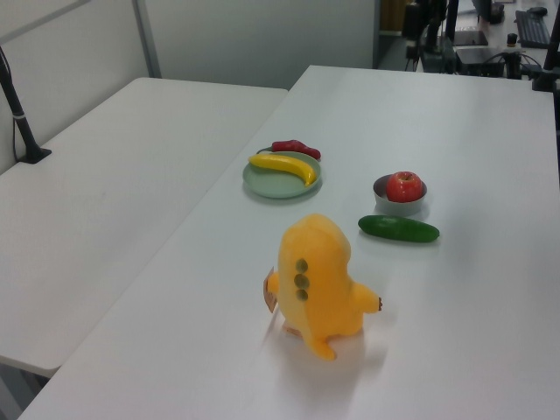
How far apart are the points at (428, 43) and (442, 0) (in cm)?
8.4
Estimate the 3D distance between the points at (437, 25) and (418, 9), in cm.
12.8
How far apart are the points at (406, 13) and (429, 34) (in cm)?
13.1
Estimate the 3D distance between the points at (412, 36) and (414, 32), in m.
0.007
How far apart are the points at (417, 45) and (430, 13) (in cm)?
5.8
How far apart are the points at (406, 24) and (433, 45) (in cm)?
13.4
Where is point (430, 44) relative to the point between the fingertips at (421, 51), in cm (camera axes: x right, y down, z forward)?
2.6, -2.2, 2.7
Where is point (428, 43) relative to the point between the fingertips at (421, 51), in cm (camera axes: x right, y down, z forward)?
2.2, -2.5, 2.9
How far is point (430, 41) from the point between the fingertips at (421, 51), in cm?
4.4
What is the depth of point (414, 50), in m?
1.003
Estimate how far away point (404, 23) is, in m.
0.969
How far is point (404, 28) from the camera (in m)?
0.972
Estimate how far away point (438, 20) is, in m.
1.042
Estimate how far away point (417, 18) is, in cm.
95.6
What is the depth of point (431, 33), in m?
1.066
